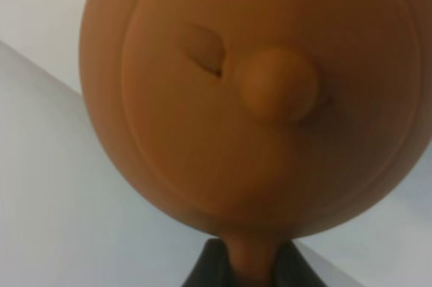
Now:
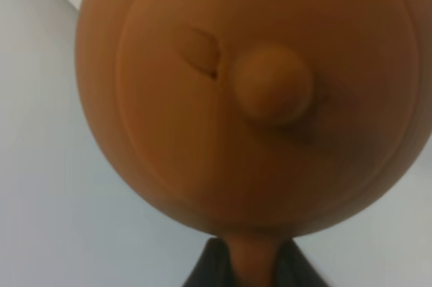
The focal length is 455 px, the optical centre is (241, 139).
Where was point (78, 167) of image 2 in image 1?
[169, 275]
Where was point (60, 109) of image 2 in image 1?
[141, 220]
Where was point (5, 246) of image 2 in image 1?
out of view
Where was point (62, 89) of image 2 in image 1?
[140, 200]
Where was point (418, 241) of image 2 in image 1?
out of view
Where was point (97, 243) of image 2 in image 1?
out of view
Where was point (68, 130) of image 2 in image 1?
[153, 239]
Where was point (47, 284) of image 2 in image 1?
out of view
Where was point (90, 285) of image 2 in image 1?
out of view
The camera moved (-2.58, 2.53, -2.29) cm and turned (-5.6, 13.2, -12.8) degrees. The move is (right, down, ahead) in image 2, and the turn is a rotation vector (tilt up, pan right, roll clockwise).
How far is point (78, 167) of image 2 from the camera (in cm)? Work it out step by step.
Same point in image 1: (169, 275)
Lens distortion: small
Corrected for the turn = (169, 275) rotated by (5.6, -13.2, 12.8) degrees = (34, 204)
Disparity in x = 34 − 78 = -44 px
Pixels from centre = 34 − 241 = -207 px
Depth = (focal length × move right − pixels from centre × move ahead) ÷ disparity = (455 × (-2.58) − (-207) × (-2.29)) ÷ (-44) = (-1173.9 − 474.03) ÷ (-44) = -1647.93 ÷ (-44) = 37.5 cm
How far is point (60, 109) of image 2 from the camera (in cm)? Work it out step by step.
Same point in image 1: (141, 220)
Lens distortion: small
Corrected for the turn = (141, 220) rotated by (5.6, -13.2, 12.8) degrees = (13, 142)
Disparity in x = 13 − 60 = -47 px
Pixels from centre = 13 − 241 = -228 px
Depth = (focal length × move right − pixels from centre × move ahead) ÷ disparity = (455 × (-2.58) − (-228) × (-2.29)) ÷ (-47) = (-1173.9 − 522.12) ÷ (-47) = -1696.02 ÷ (-47) = 36.1 cm
